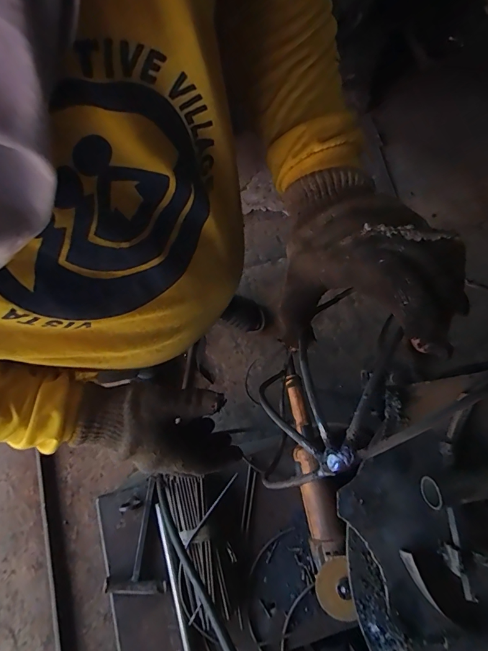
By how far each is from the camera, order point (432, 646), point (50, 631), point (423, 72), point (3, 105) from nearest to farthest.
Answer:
point (3, 105) → point (432, 646) → point (50, 631) → point (423, 72)

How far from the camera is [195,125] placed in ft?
0.77

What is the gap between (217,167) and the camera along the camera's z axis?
10.77 inches

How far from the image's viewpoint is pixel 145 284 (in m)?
0.27

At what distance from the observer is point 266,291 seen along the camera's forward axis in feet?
4.42

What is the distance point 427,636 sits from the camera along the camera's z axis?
39.7 centimetres

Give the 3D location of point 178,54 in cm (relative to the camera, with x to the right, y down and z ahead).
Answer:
(-3.1, -12.9, 18.6)

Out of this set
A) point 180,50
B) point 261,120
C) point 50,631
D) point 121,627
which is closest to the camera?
point 180,50

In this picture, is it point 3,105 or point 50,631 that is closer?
point 3,105

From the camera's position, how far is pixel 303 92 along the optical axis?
0.30m

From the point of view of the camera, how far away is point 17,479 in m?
1.15

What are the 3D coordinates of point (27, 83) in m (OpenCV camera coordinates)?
(-0.073, -0.082, 0.132)

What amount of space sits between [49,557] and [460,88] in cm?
212.0

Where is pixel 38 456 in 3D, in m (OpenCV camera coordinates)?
(-0.601, 0.384, 1.144)

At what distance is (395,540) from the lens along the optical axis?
418mm

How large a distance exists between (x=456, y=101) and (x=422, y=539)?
171.4cm

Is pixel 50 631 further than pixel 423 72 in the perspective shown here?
No

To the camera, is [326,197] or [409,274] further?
[326,197]

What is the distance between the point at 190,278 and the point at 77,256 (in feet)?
0.29

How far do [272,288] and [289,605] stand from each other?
0.92 meters

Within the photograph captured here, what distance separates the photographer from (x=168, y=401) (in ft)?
1.19

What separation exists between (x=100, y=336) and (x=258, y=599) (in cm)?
61.5

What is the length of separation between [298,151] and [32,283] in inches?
8.10
